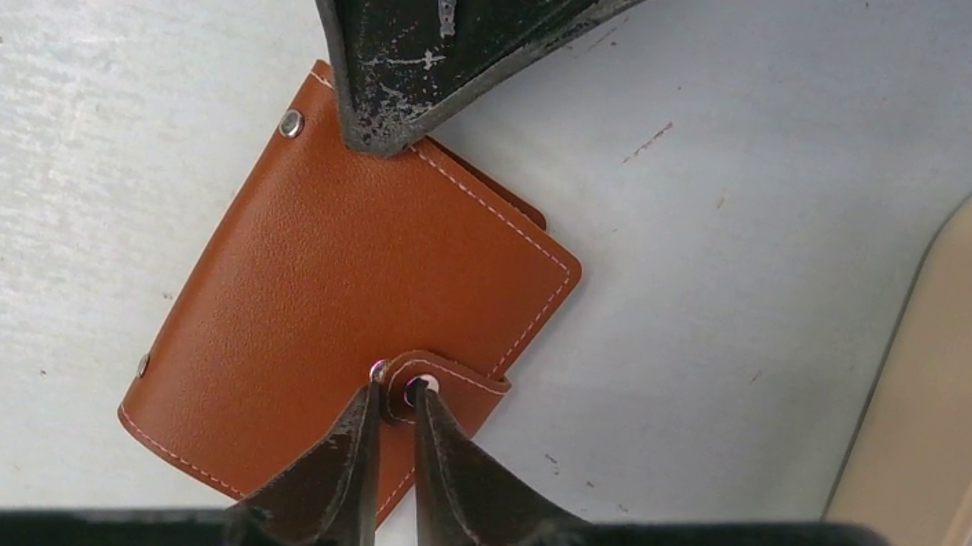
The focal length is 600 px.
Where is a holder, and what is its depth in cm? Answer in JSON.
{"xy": [350, 276], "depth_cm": 14.6}
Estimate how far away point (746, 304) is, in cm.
17.1
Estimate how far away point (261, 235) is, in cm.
14.1
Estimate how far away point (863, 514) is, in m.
0.176
